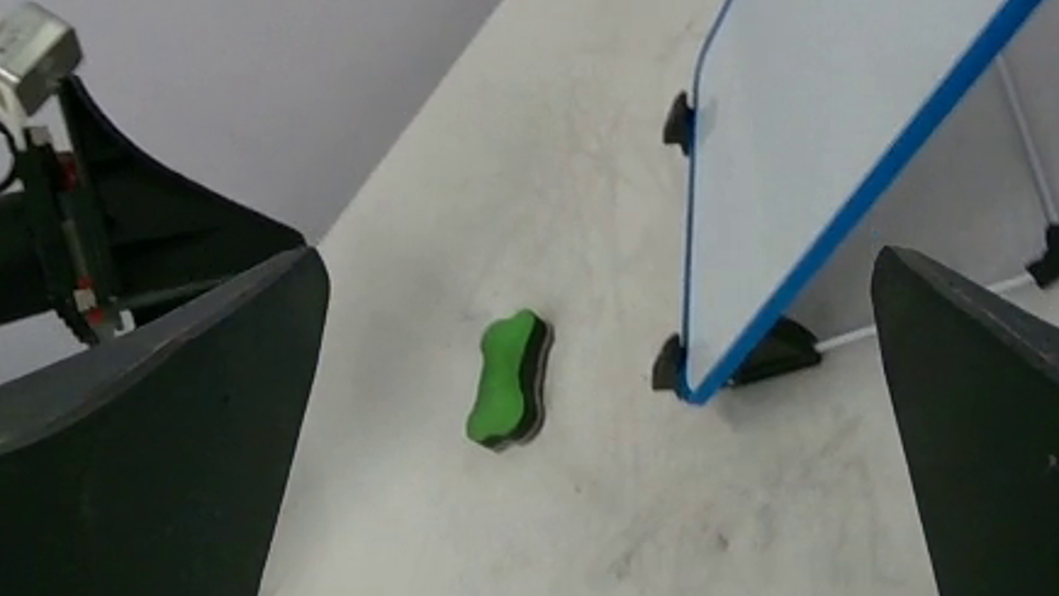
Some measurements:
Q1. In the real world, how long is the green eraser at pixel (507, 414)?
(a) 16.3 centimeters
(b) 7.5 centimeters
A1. b

